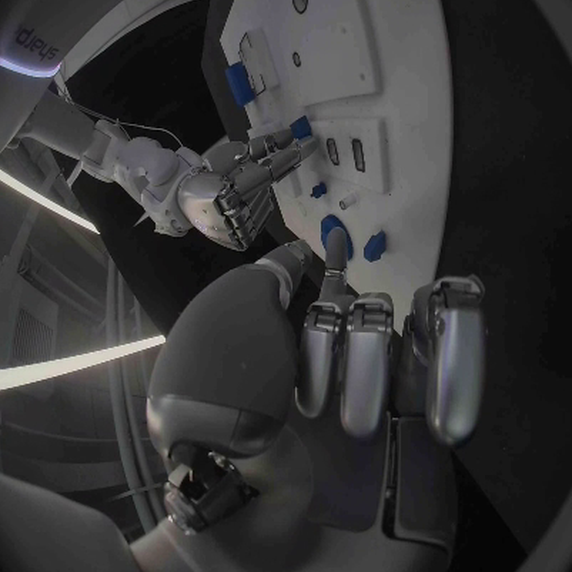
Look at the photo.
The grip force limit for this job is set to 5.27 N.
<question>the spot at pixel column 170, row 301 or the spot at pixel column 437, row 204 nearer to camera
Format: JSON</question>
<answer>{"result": "spot at pixel column 437, row 204"}</answer>
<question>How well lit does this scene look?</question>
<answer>The picture is rather dim and muted, apart from some bright strips of light on the left.</answer>
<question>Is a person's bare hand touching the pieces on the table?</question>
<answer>No, only robot hands.</answer>
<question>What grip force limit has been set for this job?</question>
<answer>5.27 N</answer>
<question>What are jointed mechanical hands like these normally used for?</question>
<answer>Grasping and handling objects.</answer>
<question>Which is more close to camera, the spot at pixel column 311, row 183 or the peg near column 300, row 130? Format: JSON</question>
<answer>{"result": "peg near column 300, row 130"}</answer>
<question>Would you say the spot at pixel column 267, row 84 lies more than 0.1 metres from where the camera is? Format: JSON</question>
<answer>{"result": true}</answer>
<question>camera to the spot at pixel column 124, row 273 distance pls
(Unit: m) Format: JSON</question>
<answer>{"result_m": 1.340}</answer>
